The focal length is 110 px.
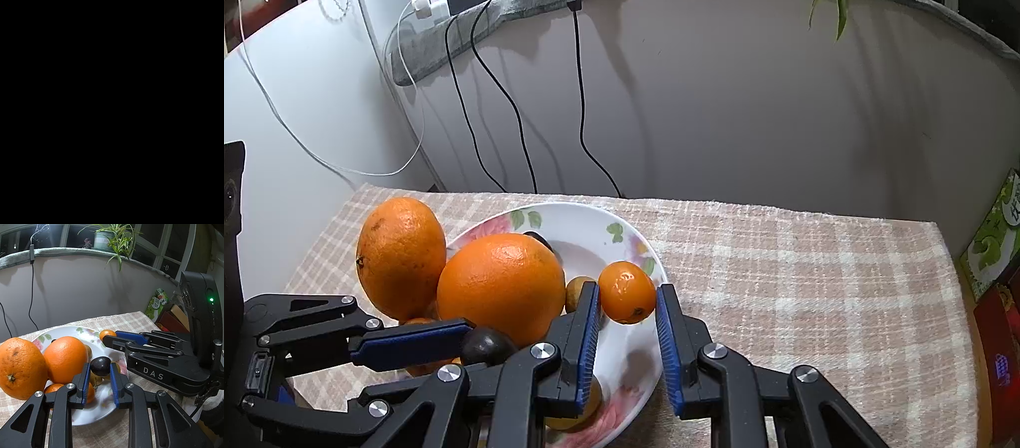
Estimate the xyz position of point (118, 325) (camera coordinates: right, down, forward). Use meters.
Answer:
(0.018, -0.031, 0.304)

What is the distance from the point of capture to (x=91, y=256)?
30.5 cm

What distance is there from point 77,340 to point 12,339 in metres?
0.088

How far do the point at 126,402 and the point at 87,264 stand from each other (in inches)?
16.39

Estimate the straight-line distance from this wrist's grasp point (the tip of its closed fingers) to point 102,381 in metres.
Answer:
0.051

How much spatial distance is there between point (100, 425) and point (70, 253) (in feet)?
1.473

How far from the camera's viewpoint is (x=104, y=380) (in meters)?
0.163

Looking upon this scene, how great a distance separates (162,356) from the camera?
0.088 m

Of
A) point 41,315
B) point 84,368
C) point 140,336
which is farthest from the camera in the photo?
point 41,315

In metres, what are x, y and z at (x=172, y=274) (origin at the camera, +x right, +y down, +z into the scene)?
(1.124, -1.107, 1.446)

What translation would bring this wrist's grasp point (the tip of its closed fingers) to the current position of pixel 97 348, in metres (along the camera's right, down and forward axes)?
(-0.012, -0.013, 0.070)

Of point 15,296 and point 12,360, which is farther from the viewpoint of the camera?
point 15,296

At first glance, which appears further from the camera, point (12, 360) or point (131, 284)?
point (131, 284)

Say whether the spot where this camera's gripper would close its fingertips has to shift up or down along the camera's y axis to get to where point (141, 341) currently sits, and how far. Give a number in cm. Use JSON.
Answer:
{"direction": "up", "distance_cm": 2.9}

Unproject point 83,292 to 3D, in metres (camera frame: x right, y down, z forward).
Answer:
(-0.113, -0.182, 0.402)

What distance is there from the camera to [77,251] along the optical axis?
0.259 m

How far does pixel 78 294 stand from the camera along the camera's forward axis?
0.395m

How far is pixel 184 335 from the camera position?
13.3cm

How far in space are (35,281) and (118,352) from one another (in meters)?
0.343

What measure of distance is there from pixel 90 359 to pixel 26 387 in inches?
5.18

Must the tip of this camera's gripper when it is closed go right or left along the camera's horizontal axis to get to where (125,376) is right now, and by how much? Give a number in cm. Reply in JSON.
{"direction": "right", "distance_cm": 2.8}

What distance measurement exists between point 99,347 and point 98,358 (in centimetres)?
8.0

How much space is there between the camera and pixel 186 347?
0.314 feet

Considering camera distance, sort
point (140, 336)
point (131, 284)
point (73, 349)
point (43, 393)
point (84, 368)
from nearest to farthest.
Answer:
point (43, 393), point (84, 368), point (73, 349), point (140, 336), point (131, 284)

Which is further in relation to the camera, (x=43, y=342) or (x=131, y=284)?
(x=131, y=284)

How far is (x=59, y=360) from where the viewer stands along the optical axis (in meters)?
0.113

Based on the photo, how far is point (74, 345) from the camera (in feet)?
0.429
